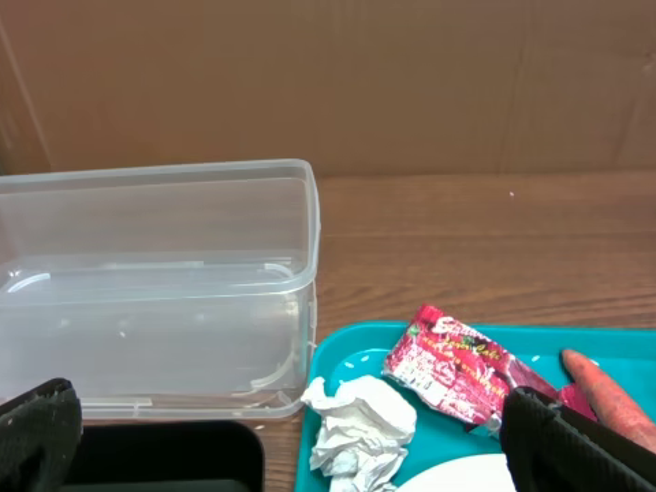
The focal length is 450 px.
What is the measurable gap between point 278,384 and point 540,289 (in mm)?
250

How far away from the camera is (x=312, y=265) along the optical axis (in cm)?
25.0

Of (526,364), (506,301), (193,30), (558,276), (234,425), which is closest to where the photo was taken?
(234,425)

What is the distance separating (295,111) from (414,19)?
177 millimetres

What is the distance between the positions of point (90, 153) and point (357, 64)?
1.337ft

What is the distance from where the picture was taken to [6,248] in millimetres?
406

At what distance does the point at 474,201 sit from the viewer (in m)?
0.546

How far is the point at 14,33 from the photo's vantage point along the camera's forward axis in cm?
55.5

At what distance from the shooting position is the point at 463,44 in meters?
0.535

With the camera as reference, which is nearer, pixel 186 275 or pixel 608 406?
pixel 608 406

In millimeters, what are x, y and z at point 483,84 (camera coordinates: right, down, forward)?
(188, -198, 557)

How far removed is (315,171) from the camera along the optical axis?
62.6 cm

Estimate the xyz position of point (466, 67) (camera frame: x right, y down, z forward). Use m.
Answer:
(0.166, -0.215, 0.549)

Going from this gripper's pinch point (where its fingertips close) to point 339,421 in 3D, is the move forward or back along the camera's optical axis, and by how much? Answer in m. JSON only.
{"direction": "forward", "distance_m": 0.147}

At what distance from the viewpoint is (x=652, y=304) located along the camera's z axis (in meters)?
0.380

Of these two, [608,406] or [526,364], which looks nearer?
[608,406]

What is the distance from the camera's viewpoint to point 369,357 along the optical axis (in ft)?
1.078

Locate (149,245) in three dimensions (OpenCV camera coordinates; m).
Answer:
(-0.174, -0.001, 0.420)

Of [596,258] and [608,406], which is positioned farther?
[596,258]

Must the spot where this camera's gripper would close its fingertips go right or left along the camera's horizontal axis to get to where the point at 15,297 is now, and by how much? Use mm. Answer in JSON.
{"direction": "left", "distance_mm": 172}

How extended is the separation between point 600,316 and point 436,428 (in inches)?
7.28

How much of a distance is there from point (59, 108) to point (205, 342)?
53.1 cm

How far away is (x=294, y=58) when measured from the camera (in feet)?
1.804

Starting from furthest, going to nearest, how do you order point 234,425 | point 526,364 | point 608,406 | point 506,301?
point 506,301
point 526,364
point 608,406
point 234,425

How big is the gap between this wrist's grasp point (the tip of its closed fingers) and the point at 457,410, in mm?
208

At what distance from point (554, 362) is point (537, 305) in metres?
0.070

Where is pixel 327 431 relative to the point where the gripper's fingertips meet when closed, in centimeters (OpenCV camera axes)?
(0.8, 6.5, 14.4)
